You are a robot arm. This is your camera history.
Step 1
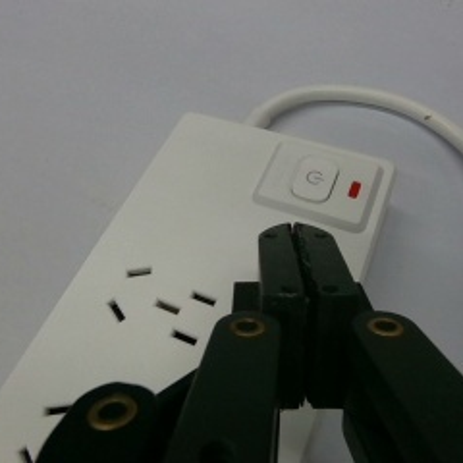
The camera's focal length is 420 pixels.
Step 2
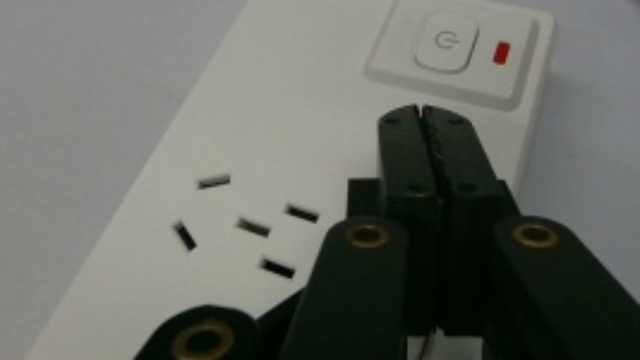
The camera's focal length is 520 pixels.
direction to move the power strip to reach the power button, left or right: right
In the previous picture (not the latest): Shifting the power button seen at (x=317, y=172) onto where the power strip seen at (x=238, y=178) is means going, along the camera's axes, 3 centimetres left, 0 centimetres down and 0 centimetres forward.
